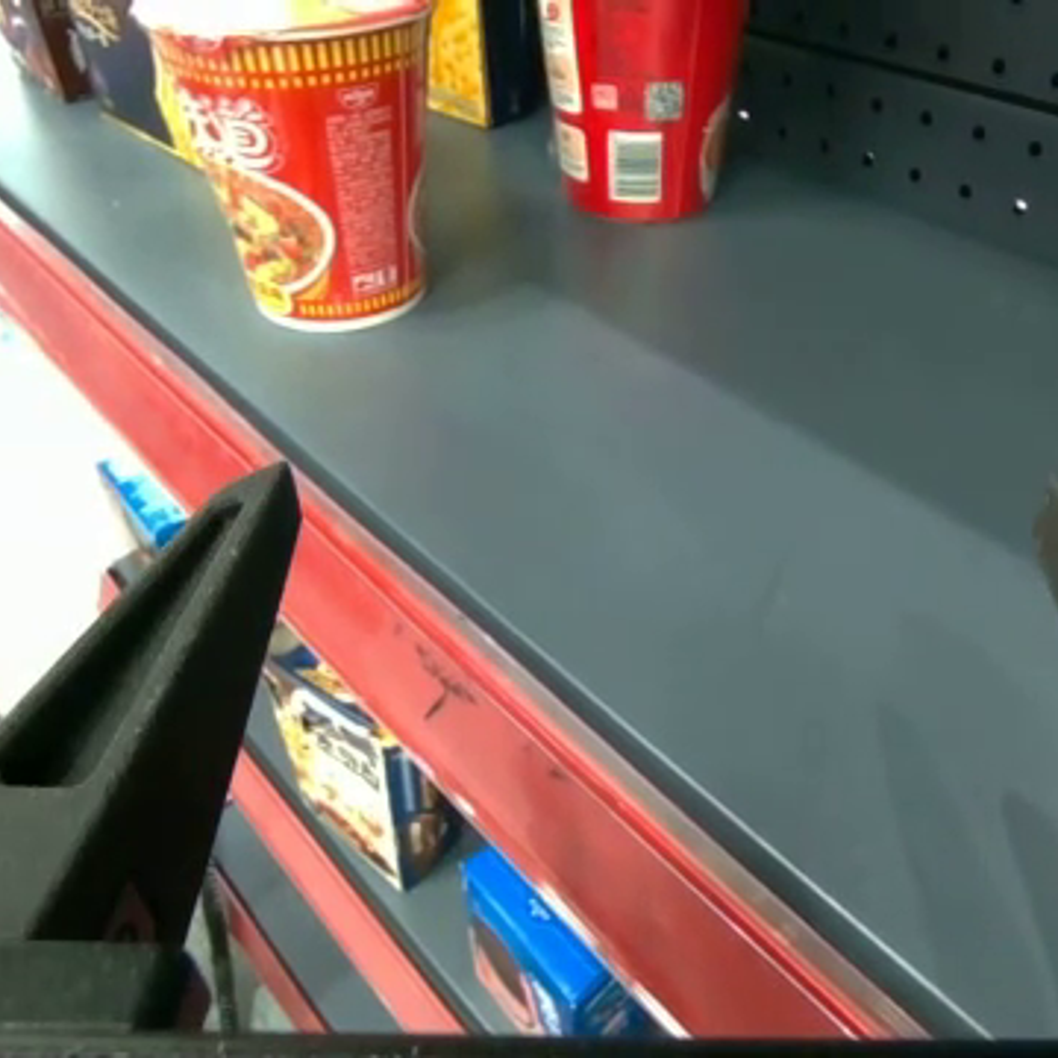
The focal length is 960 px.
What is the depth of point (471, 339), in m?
0.360
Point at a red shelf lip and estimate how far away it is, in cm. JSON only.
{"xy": [736, 971], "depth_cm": 21.7}
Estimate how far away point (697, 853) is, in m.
0.217
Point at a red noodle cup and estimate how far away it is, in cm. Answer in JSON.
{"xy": [298, 72], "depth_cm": 30.3}
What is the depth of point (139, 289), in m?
0.387
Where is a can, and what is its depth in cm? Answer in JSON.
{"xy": [639, 54], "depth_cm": 38.9}
